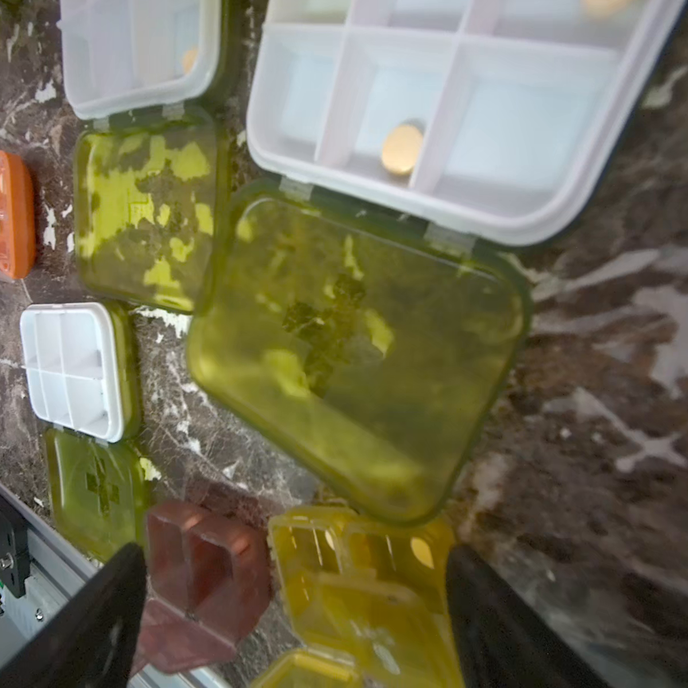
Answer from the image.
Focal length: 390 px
**Question:** With depth held fixed, what translation aligns the gripper with the brown pillbox at [209, 572]?
**Answer:** Just 3.6 centimeters to the left and 6.6 centimeters down.

**Question:** Operator check: the small yellow pillbox at [366, 582] left or right of TCP?
**Answer:** The small yellow pillbox at [366, 582]? right.

**Question:** In the wrist cam, what up/down offset separates the end effector's pointing axis from the small yellow pillbox at [366, 582]?
**Answer:** Target offset 1.8 centimeters down.

